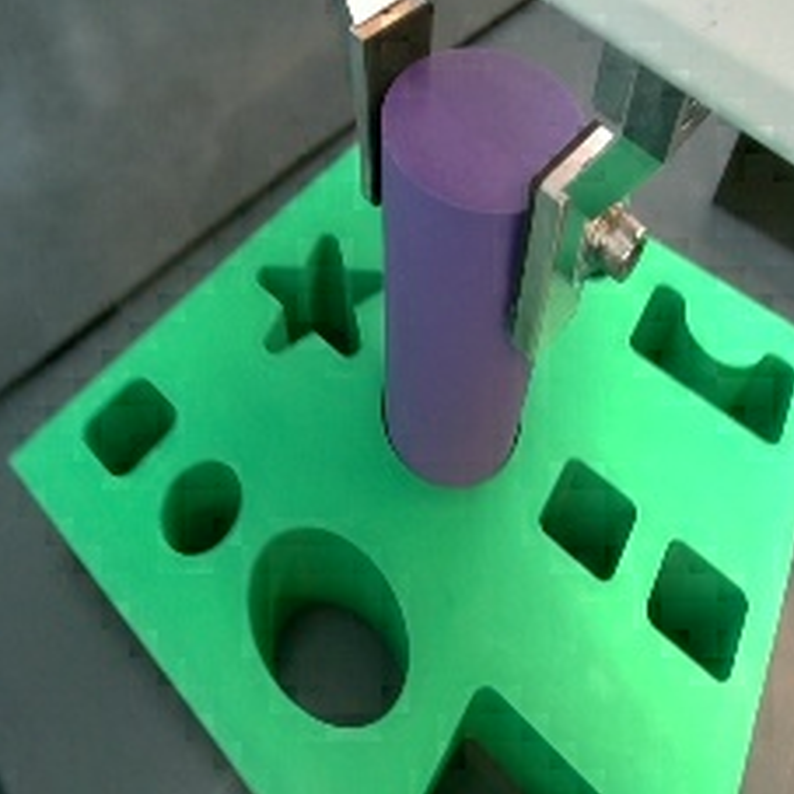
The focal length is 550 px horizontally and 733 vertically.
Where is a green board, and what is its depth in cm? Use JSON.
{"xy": [599, 617], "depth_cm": 17.1}
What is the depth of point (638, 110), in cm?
9.2
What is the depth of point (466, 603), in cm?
17.2
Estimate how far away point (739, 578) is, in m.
0.179
